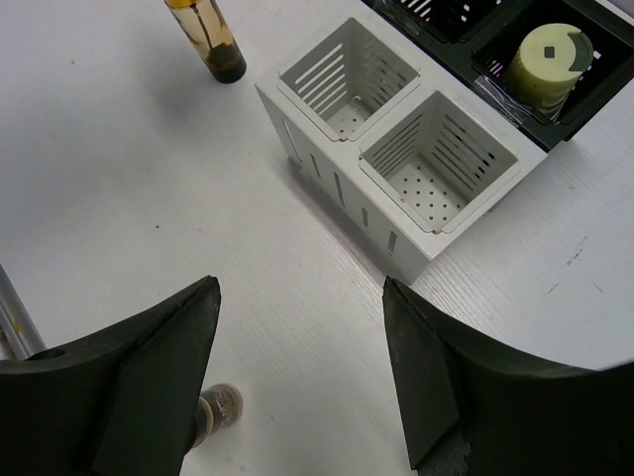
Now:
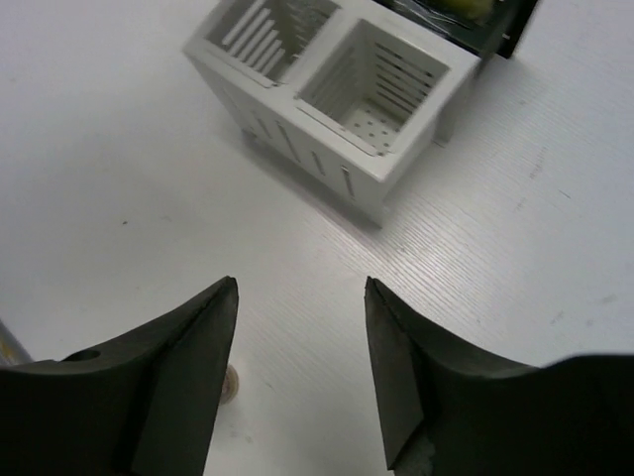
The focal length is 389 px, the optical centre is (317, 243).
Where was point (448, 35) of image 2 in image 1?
[520, 125]
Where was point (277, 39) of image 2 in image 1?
[343, 81]
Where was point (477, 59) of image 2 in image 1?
[546, 156]
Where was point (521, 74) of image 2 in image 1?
[575, 159]
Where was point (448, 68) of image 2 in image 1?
[516, 160]
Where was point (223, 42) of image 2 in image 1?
[296, 82]
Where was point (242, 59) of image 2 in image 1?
[307, 98]
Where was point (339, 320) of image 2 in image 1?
[352, 368]
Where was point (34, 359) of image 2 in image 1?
[44, 344]
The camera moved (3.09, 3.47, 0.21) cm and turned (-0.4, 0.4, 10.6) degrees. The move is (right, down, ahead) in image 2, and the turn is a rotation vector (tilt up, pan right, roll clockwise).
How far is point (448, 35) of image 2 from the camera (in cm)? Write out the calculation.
In image 1: (520, 125)
Lens distortion: small
Without the rotation = (520, 125) rotated by (0.4, -0.4, -10.6) degrees = (492, 87)
Disparity in y = 87 − 35 = 52 px
Pixels from centre = 87 − 243 = -156 px
Depth = (focal length × move down − pixels from centre × move ahead) ÷ disparity = (389 × 3.47 − (-156) × 0.21) ÷ 52 = (1349.83 − (-32.76)) ÷ 52 = 1382.59 ÷ 52 = 26.6 cm
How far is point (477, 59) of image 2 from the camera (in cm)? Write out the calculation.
In image 1: (546, 156)
Lens distortion: small
Without the rotation = (546, 156) rotated by (0.4, -0.4, -10.6) degrees = (523, 113)
Disparity in y = 113 − 59 = 54 px
Pixels from centre = 113 − 243 = -130 px
Depth = (focal length × move down − pixels from centre × move ahead) ÷ disparity = (389 × 3.47 − (-130) × 0.21) ÷ 54 = (1349.83 − (-27.3)) ÷ 54 = 1377.13 ÷ 54 = 25.5 cm
